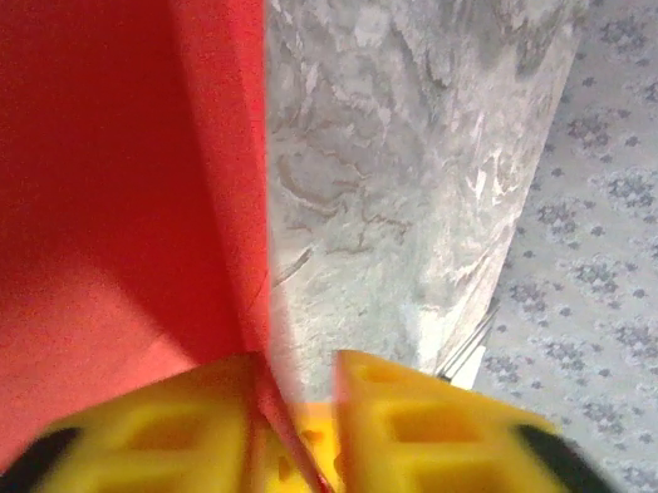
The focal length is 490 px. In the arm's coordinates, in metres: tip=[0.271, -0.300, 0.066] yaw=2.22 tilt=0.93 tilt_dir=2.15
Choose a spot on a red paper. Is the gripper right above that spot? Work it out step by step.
Red paper: pixel (73, 216)
Where the gripper would land: (131, 278)
Offset right in the image ~ -0.010 m
Offset up in the image ~ 0.023 m
Image right, in the arm's axes = (cos(yaw), sin(yaw)) = (cos(2.22), sin(2.22)) = (-0.605, 0.797)
Image up, in the arm's axes = (-sin(yaw), cos(yaw)) = (-0.797, -0.605)
Move = offset right * image right + offset up * image up = -0.010 * (-0.605, 0.797) + 0.023 * (-0.797, -0.605) = (-0.012, -0.022) m
Goal = tip + move = (0.271, -0.300) + (-0.012, -0.022) = (0.259, -0.322) m
Length of the move = sqrt((-0.012)**2 + (-0.022)**2) = 0.025 m
Lined up (within 0.02 m)? 0.025 >= 0.02, so no
